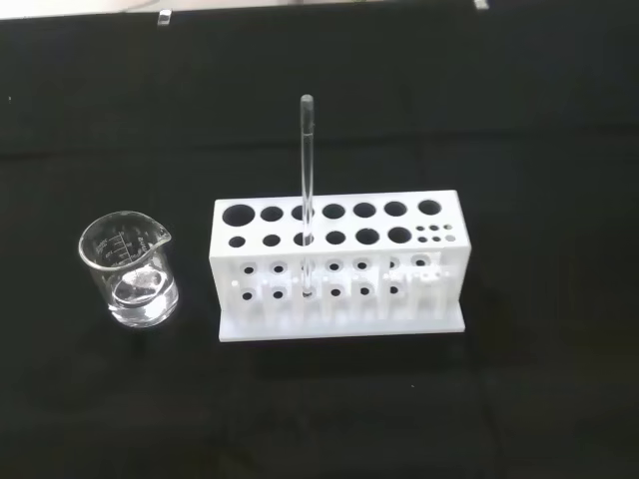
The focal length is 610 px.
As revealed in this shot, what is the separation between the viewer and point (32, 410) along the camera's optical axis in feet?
1.737

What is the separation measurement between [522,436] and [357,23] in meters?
0.669

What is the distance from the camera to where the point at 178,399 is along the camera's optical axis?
0.534 meters

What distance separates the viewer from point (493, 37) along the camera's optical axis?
0.911 m

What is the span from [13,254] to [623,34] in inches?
34.51

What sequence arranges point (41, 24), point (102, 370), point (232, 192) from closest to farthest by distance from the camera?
point (102, 370) → point (232, 192) → point (41, 24)

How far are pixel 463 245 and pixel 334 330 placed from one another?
14.3 cm

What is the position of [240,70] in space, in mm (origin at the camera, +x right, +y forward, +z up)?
(-116, 864, 241)

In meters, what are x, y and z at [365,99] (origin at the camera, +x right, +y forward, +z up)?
(0.058, 0.817, 0.190)

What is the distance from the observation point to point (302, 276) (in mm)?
561

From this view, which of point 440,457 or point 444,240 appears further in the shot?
point 444,240

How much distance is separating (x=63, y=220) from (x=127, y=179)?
3.39 inches

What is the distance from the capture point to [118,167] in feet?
2.408

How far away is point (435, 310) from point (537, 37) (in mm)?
540

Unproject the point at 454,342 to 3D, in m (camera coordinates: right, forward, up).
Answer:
(0.123, 0.569, -0.095)

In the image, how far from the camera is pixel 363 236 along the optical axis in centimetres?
55.0

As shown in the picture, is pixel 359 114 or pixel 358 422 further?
pixel 359 114

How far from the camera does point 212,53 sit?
2.933 feet

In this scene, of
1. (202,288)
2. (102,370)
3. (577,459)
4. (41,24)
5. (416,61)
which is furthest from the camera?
(41,24)

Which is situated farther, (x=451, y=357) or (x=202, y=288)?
(x=202, y=288)

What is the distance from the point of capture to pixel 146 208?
2.258 ft

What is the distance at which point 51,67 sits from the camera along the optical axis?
874 mm

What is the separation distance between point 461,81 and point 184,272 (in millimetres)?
469
